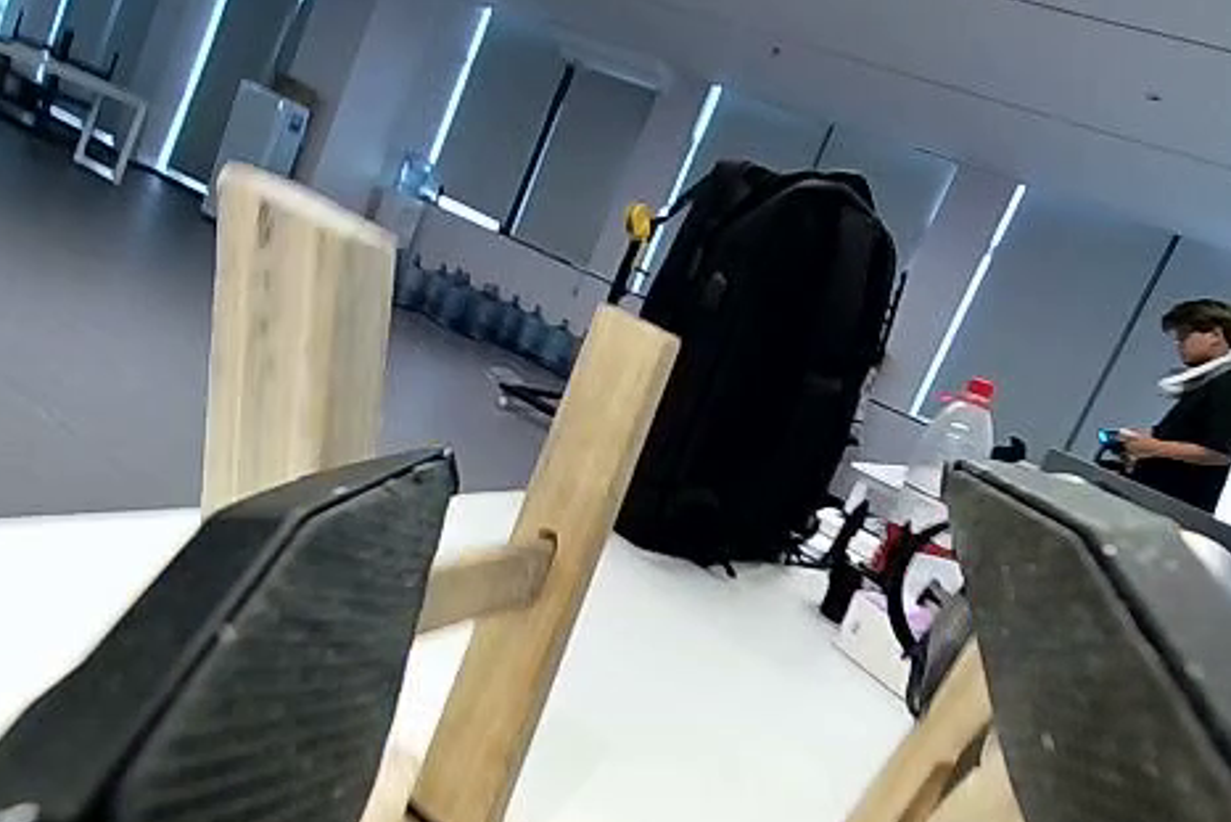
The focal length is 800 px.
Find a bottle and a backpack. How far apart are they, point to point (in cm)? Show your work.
Bottle: pixel (962, 434), depth ≈ 93.1 cm
Backpack: pixel (814, 236), depth ≈ 79.5 cm
Gap across the image ≈ 27.4 cm
Depth gap = 93.1 - 79.5 = 13.6 cm
Total distance = √(gap across the image² + depth gap²) = √(27.4² + 13.6²) = 30.6 cm
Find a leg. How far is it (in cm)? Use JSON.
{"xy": [593, 448], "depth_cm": 30.7}
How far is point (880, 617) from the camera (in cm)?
76.2
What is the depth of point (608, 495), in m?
0.31
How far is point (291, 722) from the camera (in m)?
0.07
